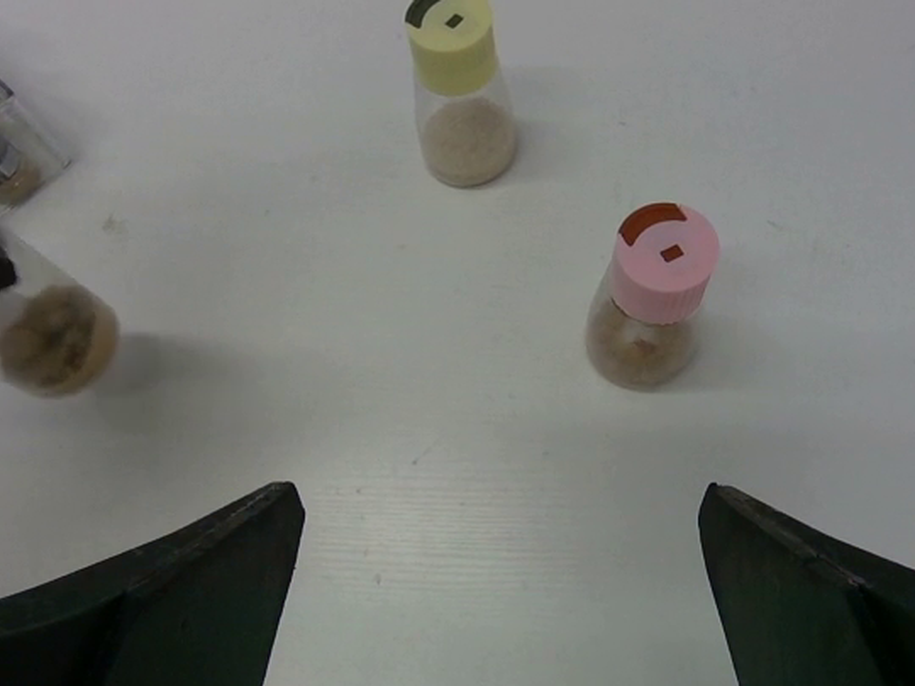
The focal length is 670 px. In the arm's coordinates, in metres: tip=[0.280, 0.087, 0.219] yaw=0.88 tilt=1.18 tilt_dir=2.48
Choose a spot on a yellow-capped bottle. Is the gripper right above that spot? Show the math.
Yellow-capped bottle: at (463, 105)
Spot straight below the gripper: (528, 573)
Offset right in the image ≈ -0.031 m
Offset up in the image ≈ 0.249 m
Image right, in the arm's axes = (cos(yaw), sin(yaw)) = (cos(0.88), sin(0.88)) = (0.637, 0.771)
Image up, in the arm's axes = (-sin(yaw), cos(yaw)) = (-0.771, 0.637)
Move = offset right × image right + offset up × image up = -0.031 × (0.637, 0.771) + 0.249 × (-0.771, 0.637) = (-0.212, 0.135) m
Target = tip + move = (0.280, 0.087) + (-0.212, 0.135) = (0.068, 0.222) m
Length of the move = √((-0.212)² + 0.135²) = 0.251 m
Lined up (within 0.02 m)? 0.251 ≥ 0.02, so no
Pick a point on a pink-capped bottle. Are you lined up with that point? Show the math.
Pink-capped bottle: at (654, 300)
Spot straight below the gripper: (528, 573)
Offset right in the image ≈ 0.061 m
Offset up in the image ≈ 0.110 m
Image right, in the arm's axes = (cos(yaw), sin(yaw)) = (cos(0.88), sin(0.88)) = (0.637, 0.771)
Image up, in the arm's axes = (-sin(yaw), cos(yaw)) = (-0.771, 0.637)
Move = offset right × image right + offset up × image up = 0.061 × (0.637, 0.771) + 0.110 × (-0.771, 0.637) = (-0.046, 0.117) m
Target = tip + move = (0.280, 0.087) + (-0.046, 0.117) = (0.234, 0.204) m
Length of the move = √((-0.046)² + 0.117²) = 0.126 m
Lined up (within 0.02 m)? 0.126 ≥ 0.02, so no
